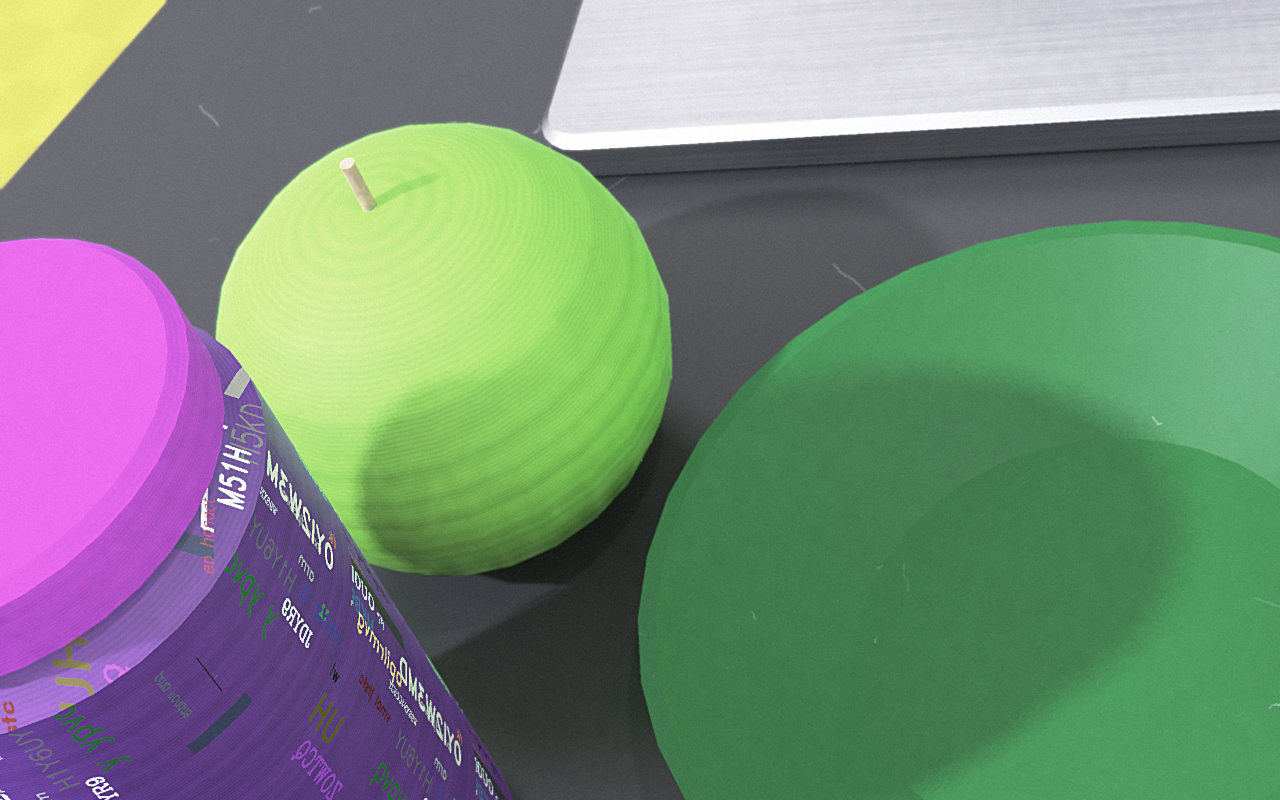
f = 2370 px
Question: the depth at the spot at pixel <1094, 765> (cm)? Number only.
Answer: 36.8

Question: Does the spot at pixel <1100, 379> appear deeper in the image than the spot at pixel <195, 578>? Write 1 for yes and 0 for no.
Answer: 1

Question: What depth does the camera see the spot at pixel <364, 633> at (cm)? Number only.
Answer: 33.3

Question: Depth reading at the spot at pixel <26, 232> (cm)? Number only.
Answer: 53.2

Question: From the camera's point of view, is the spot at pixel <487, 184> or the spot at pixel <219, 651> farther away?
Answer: spot at pixel <487, 184>

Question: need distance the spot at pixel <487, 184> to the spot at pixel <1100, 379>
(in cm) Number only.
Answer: 11.1

